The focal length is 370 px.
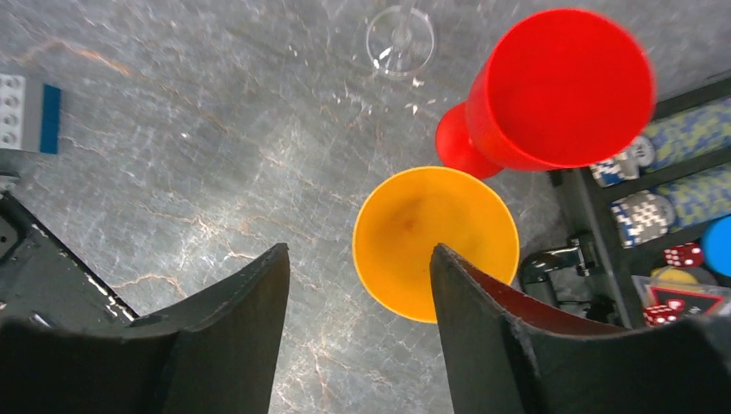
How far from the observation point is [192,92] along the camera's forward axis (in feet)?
1.164

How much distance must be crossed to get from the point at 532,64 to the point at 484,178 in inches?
5.44

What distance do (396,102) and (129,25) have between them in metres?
0.267

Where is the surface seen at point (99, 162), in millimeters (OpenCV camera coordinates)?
(-256, -44, 358)

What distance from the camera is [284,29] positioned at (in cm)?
35.1

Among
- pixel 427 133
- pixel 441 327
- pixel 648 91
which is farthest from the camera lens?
pixel 427 133

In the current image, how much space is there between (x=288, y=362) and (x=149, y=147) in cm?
24.7

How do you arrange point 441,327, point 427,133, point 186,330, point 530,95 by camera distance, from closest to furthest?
point 186,330 < point 441,327 < point 530,95 < point 427,133

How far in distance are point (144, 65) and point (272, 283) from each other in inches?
13.32

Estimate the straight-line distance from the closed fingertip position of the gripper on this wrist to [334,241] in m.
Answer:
0.209

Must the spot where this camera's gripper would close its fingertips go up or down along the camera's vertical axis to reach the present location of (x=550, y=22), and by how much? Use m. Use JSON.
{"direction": "up", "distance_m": 0.112}

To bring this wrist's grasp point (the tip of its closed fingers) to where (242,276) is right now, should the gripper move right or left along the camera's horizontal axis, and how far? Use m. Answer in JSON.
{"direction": "left", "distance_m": 0.033}

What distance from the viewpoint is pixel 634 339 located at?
4.2 cm

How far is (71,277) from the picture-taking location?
0.361 m

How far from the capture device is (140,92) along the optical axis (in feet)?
1.167

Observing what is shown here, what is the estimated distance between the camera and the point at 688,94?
0.298 m

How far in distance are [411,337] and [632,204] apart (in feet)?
0.719

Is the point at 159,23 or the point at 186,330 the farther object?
the point at 159,23

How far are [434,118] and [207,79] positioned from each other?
0.220 meters

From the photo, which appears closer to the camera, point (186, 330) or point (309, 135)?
point (186, 330)

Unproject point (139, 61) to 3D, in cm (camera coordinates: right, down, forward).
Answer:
(-21.6, -14.1, 35.5)

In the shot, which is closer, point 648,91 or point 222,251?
point 648,91

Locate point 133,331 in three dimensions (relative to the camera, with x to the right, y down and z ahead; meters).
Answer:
(-0.039, 0.021, 0.062)

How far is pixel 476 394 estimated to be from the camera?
0.091m

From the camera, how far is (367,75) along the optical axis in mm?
351

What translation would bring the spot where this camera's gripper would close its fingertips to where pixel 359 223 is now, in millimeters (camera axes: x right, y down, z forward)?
(0, -9, 44)

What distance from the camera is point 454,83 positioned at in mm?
350
